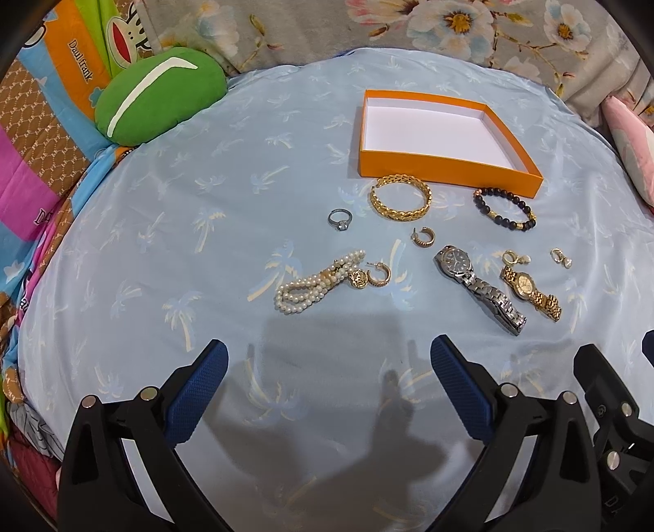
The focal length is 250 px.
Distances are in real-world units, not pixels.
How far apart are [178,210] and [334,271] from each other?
0.676 ft

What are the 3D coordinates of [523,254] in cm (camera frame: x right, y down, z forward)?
(17.5, -1.0, 17.4)

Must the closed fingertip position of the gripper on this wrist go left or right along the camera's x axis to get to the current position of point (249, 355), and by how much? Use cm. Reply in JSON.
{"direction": "left", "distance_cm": 5.2}

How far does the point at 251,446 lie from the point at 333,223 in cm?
17.9

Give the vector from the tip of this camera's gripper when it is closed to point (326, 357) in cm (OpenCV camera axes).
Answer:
(0.0, 2.3, 2.2)

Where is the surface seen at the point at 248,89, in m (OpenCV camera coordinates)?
(-0.169, -0.382, 0.428)

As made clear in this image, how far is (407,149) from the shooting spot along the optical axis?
0.27m

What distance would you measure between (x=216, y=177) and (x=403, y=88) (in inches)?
15.28

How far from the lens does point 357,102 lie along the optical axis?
14.32 inches

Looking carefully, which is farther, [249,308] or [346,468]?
[249,308]

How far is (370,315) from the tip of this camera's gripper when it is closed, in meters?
0.04

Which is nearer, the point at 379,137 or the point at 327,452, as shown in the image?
the point at 327,452

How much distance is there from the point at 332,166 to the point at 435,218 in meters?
0.12

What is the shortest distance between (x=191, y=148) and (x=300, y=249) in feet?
1.02

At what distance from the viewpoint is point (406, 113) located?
12.88 inches

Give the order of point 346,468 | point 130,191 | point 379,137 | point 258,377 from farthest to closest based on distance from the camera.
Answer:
point 130,191 > point 379,137 > point 258,377 > point 346,468

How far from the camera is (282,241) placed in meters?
0.21

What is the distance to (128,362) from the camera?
0.15 m

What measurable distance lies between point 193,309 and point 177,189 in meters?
0.19

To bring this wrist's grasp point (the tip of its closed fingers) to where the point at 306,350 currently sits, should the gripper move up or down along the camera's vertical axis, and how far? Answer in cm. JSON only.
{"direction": "down", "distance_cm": 2.0}

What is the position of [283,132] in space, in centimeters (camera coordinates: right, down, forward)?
(-6.2, -19.0, 32.1)

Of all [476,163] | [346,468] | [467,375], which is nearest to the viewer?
[467,375]

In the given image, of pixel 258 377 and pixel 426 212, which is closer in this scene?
pixel 258 377

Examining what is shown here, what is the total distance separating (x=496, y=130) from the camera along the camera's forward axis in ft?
0.90

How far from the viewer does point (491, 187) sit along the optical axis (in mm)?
216

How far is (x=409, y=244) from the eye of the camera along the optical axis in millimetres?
192

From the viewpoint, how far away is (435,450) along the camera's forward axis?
109 millimetres
